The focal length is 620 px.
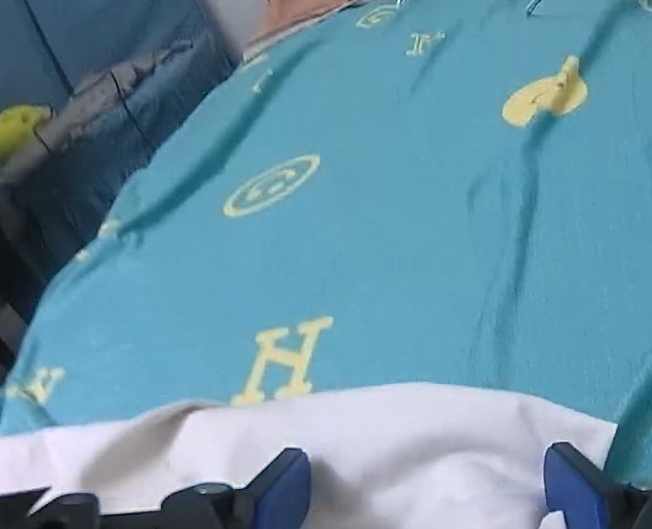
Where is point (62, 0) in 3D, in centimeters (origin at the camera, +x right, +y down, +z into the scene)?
(-60.1, -58.5, 120.4)

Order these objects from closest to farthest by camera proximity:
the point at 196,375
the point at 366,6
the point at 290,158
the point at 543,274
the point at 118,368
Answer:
the point at 543,274 → the point at 196,375 → the point at 118,368 → the point at 290,158 → the point at 366,6

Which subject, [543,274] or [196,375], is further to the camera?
[196,375]

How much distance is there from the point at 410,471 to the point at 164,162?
0.533m

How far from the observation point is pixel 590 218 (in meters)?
0.263

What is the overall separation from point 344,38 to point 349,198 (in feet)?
1.191

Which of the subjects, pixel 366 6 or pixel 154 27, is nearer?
pixel 366 6

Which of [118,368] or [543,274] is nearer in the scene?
[543,274]

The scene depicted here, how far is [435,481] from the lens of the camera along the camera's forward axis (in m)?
0.142

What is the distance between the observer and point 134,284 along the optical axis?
1.403ft

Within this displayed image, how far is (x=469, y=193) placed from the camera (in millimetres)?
317

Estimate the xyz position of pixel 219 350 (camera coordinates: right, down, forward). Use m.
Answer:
(-0.055, 0.043, 0.312)

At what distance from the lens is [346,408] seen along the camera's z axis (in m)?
0.159

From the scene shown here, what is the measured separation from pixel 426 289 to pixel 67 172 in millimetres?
896

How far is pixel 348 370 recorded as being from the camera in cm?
25.6

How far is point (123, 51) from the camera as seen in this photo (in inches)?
49.57

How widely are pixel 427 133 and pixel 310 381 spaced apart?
20.4cm

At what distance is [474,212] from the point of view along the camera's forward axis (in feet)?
0.991

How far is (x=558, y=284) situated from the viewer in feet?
0.786

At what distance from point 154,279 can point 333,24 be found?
465 millimetres

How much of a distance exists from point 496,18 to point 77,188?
774mm

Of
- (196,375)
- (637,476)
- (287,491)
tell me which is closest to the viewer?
(287,491)

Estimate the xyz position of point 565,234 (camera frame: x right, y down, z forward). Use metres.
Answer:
(0.105, -0.015, 0.261)
